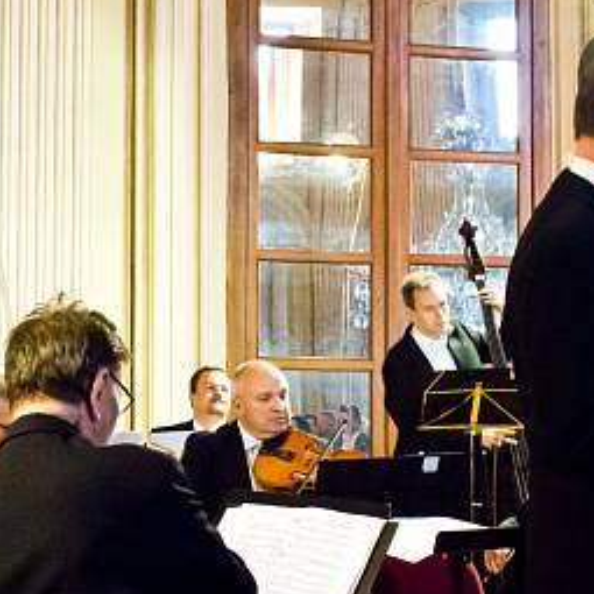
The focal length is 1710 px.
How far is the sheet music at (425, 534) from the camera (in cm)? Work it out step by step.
Edge pixels: (396, 528), (484, 527)
True size ≈ 19.0 cm
Size in pixels = √((484 − 396)² + (528 − 527)²) = 88 px
Distance from the camera = focal length × true size / size in pixels = 1710 × 19.0 / 88 = 369.2 cm
